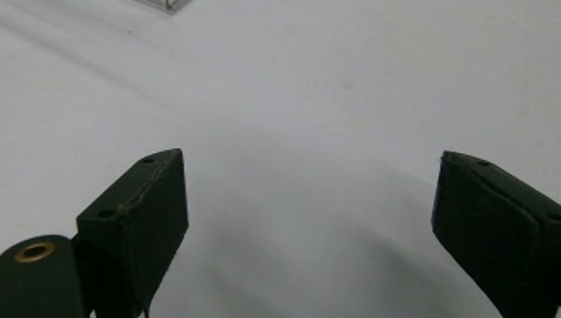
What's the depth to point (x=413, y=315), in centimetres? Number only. 10.8
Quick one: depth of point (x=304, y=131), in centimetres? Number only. 14.7
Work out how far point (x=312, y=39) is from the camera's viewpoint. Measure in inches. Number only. 7.0
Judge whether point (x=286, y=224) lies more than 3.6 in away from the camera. yes
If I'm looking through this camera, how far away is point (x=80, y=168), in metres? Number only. 0.135
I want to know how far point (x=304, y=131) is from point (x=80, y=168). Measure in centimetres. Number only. 8.8
